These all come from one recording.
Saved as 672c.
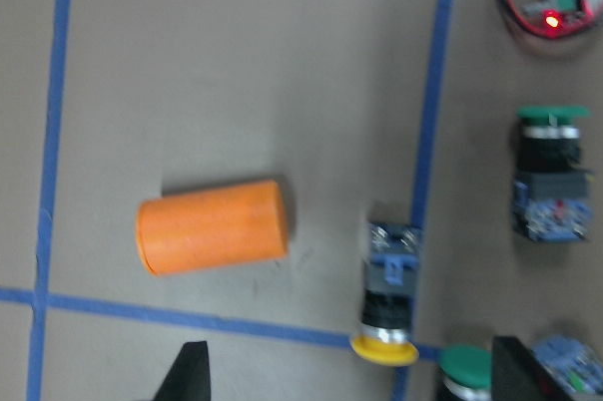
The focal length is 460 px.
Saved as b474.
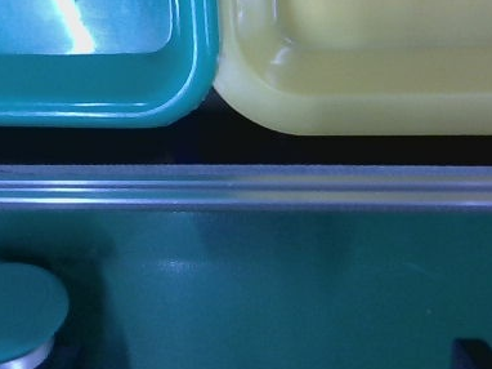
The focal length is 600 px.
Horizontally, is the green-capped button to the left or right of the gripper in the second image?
left
